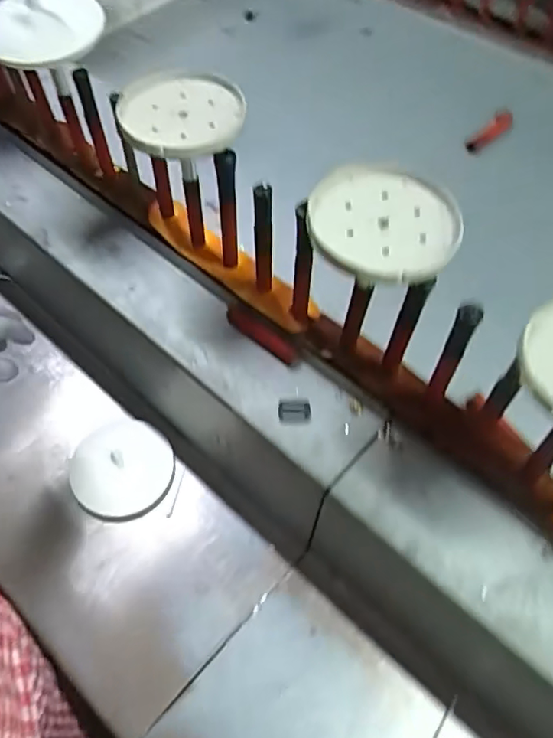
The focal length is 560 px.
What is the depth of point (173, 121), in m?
0.490
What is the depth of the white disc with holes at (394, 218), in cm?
41.0
